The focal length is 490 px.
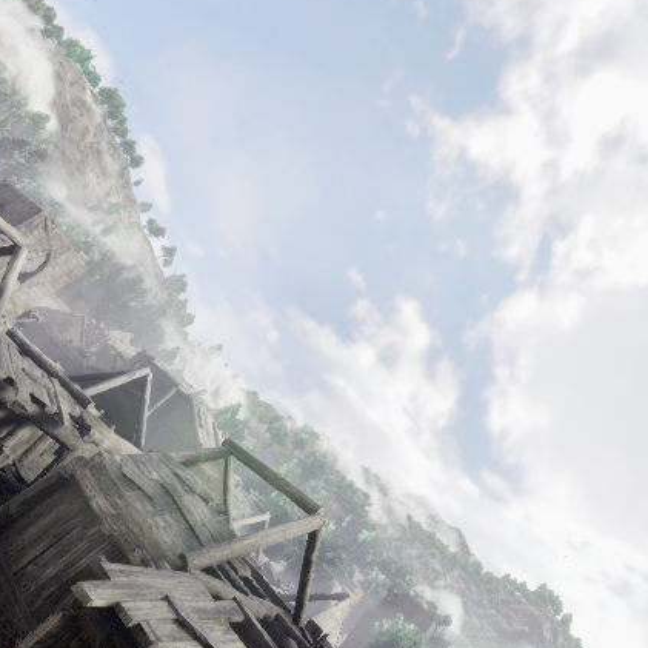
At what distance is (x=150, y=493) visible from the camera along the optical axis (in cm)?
1400

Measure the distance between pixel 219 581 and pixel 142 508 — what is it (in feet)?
8.97

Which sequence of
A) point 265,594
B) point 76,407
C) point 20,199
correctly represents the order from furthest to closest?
point 20,199, point 76,407, point 265,594

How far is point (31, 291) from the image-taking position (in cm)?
3945

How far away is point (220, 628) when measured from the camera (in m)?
10.4

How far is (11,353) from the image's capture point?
19585mm

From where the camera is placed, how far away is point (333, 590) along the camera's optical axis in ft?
181

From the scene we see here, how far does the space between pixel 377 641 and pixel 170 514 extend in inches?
1400

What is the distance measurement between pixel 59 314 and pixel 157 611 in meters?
58.3

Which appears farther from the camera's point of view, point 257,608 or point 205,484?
point 205,484

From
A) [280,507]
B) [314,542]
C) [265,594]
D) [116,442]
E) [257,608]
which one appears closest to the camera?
[257,608]

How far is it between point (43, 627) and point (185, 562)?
3.05 meters

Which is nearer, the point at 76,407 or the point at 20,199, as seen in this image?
the point at 76,407

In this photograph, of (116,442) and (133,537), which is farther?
(116,442)

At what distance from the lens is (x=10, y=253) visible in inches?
915

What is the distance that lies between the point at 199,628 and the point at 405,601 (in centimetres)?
4798

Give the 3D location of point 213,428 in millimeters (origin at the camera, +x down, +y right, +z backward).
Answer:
(10333, -10479, -49889)

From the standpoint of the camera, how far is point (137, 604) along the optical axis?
30.2 ft

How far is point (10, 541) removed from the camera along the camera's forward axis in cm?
1353

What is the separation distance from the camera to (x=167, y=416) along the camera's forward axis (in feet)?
152

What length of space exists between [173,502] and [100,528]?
187 centimetres

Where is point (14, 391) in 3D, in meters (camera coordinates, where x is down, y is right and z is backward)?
(2.38, -10.58, -18.54)

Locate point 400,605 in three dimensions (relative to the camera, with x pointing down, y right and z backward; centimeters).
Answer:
(2902, 817, -5006)
